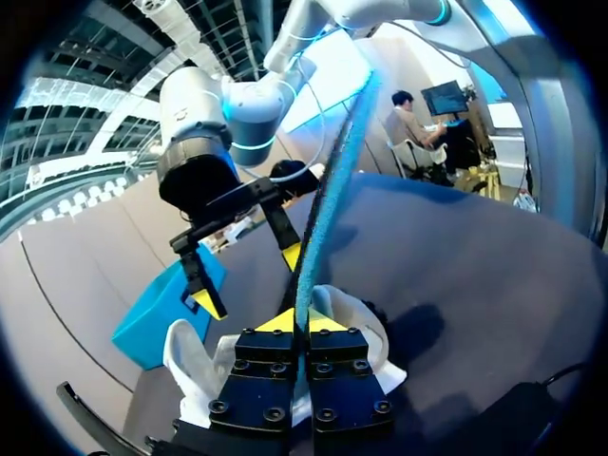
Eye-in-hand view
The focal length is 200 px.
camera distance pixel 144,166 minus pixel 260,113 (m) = 4.48
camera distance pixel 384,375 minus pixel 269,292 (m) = -0.28
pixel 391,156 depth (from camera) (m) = 1.91
